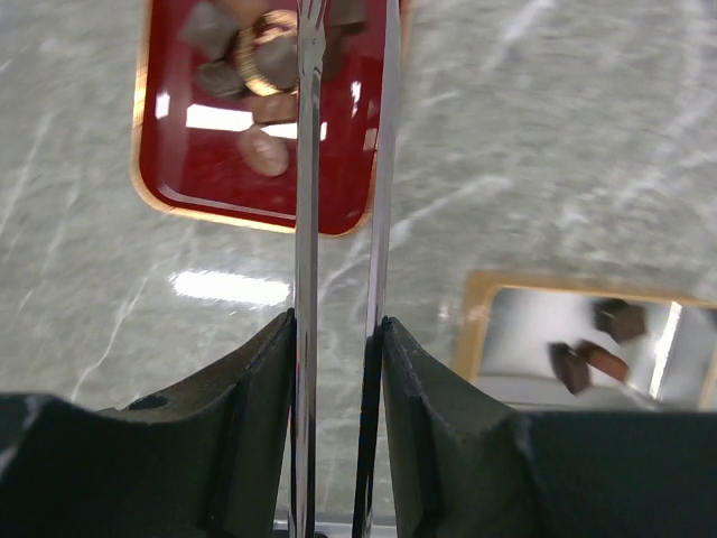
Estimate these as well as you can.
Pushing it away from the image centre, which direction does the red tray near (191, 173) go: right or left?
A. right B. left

B

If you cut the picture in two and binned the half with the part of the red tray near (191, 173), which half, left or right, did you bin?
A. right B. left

B

